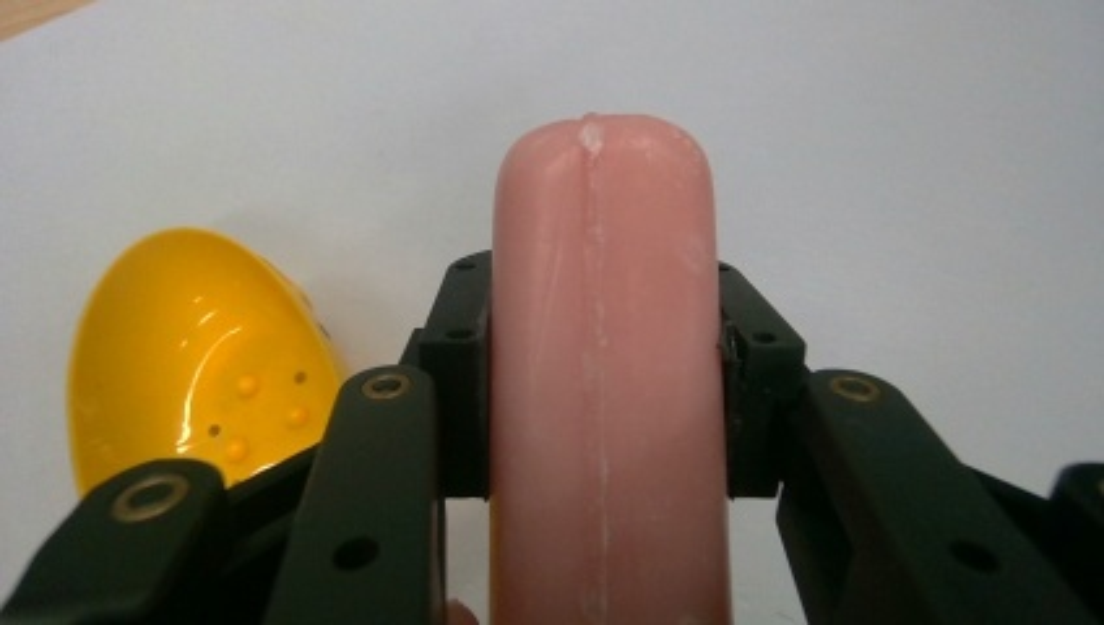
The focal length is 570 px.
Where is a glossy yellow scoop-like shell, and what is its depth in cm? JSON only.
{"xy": [196, 352], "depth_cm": 18.7}
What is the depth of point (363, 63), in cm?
26.2
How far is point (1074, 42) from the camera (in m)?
0.260
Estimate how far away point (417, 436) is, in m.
0.066
